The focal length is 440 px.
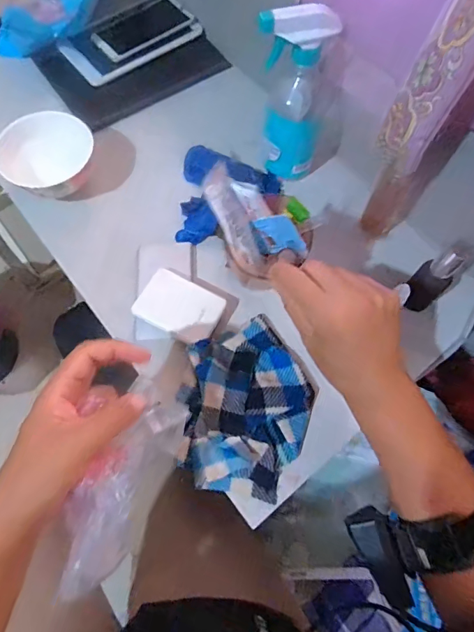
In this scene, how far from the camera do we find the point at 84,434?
0.332 metres

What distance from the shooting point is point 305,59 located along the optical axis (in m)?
0.463

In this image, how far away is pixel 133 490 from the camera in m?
0.354

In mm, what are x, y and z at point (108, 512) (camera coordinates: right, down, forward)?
(-99, 151, 344)

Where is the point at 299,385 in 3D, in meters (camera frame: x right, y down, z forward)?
(0.069, 0.075, 0.482)

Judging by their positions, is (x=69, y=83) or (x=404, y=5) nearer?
(x=404, y=5)

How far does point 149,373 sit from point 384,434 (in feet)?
0.854

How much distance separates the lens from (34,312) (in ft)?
4.207

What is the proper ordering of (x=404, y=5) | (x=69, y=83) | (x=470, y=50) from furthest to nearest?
(x=69, y=83) > (x=404, y=5) > (x=470, y=50)

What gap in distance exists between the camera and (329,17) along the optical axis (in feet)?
1.398

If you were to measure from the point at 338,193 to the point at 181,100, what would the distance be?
31.0 cm

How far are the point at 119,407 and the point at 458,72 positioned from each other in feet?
1.191

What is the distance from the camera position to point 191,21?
69.5 cm

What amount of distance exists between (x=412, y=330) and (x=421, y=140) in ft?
0.816

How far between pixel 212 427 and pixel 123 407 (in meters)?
0.135

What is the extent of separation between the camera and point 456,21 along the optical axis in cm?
31.2

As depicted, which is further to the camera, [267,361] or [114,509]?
[267,361]

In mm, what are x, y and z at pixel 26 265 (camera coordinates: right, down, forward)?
(-597, -143, 1247)

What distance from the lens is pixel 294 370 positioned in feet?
1.614

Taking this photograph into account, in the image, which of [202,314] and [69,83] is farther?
[69,83]

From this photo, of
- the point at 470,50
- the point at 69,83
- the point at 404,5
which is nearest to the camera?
the point at 470,50

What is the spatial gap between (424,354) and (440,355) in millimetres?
20

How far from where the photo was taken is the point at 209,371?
1.558ft
